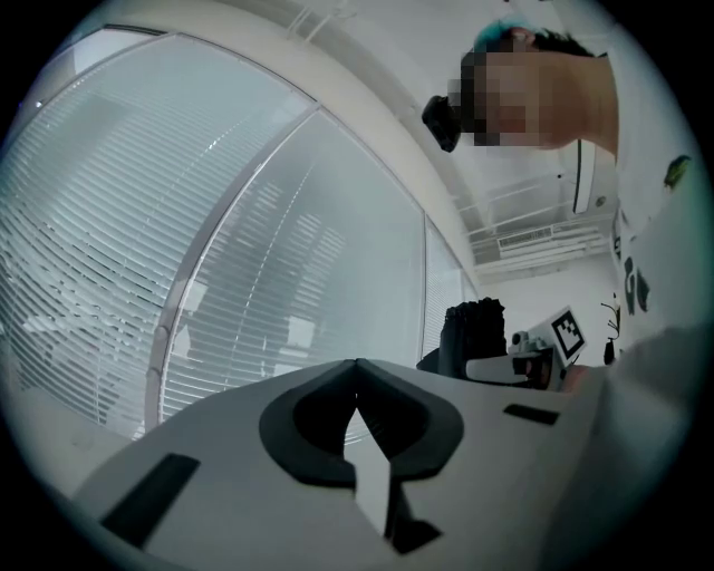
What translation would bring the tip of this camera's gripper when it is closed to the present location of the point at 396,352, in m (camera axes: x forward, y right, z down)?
(0.691, 0.192, 0.294)

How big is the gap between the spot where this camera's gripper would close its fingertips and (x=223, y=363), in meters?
0.434

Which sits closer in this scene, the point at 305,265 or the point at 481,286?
the point at 305,265

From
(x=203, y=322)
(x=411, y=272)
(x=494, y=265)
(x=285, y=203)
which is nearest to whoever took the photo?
(x=203, y=322)

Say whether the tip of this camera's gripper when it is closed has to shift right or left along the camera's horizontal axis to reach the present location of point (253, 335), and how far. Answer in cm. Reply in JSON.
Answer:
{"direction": "left", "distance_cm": 28.5}

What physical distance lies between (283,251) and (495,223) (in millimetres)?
3500

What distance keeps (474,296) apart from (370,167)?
8.596ft

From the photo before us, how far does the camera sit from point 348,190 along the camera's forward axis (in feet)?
2.451

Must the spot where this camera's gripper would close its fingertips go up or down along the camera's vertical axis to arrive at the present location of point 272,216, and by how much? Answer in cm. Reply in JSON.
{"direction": "up", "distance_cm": 26.9}

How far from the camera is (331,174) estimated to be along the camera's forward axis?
27.16 inches

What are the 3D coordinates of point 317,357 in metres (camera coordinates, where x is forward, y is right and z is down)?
(0.519, -0.129, 0.241)

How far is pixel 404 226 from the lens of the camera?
3.472ft

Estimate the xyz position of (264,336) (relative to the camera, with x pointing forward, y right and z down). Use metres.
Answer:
(0.422, -0.254, 0.144)

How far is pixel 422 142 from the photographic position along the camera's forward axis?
1721mm

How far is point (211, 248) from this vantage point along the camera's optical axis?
0.353m

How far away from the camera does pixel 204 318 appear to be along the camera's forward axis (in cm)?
32.3

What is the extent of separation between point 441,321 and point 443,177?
85.85 inches

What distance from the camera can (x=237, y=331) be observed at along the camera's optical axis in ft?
1.226

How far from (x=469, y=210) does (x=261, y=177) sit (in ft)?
10.390

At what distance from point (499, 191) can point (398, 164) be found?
2.007m

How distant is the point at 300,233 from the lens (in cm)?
54.6

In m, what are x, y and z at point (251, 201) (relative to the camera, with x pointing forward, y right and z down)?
(0.439, -0.324, -0.257)

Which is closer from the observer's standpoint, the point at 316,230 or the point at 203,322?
the point at 203,322

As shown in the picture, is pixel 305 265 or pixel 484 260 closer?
pixel 305 265

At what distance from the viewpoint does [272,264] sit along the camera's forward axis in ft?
1.535

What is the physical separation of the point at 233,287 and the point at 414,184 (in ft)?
5.157

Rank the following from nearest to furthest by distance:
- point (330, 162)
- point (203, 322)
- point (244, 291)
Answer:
point (203, 322) < point (244, 291) < point (330, 162)
